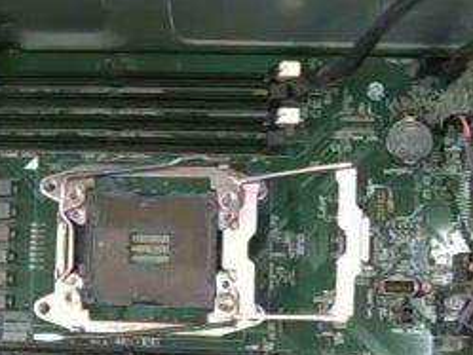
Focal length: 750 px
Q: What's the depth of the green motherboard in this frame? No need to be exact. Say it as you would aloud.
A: Three hundred thirty-one millimetres
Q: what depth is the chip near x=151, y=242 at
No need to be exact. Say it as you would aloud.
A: Three hundred thirty-two millimetres
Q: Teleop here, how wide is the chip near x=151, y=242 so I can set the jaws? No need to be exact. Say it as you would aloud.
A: Fifty-eight millimetres
